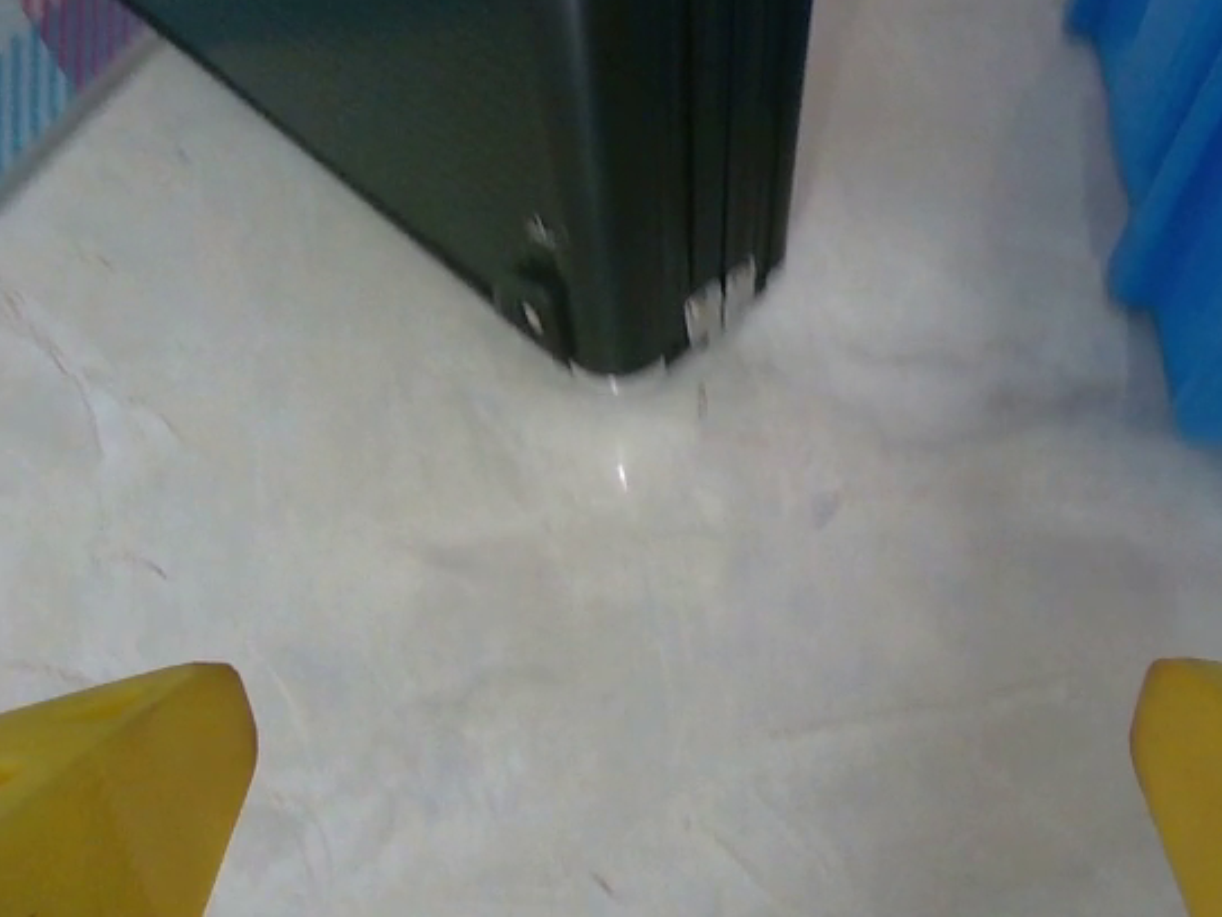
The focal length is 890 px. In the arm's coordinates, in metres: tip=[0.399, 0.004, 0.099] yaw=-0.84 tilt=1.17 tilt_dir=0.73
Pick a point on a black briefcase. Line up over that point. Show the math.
Black briefcase: pixel (495, 64)
Where the gripper would land: (680, 882)
Offset right in the image ≈ -0.032 m
Offset up in the image ≈ 0.101 m
Image right, in the arm's axes = (cos(yaw), sin(yaw)) = (cos(-0.84), sin(-0.84)) = (0.667, -0.745)
Image up, in the arm's axes = (-sin(yaw), cos(yaw)) = (0.745, 0.667)
Move = offset right × image right + offset up × image up = -0.032 × (0.667, -0.745) + 0.101 × (0.745, 0.667) = (0.054, 0.091) m
Target = tip + move = (0.399, 0.004) + (0.054, 0.091) = (0.453, 0.095) m
Length of the move = √(0.054² + 0.091²) = 0.106 m
Lined up before moving (within 0.02 m)? 0.106 ≥ 0.02, so no
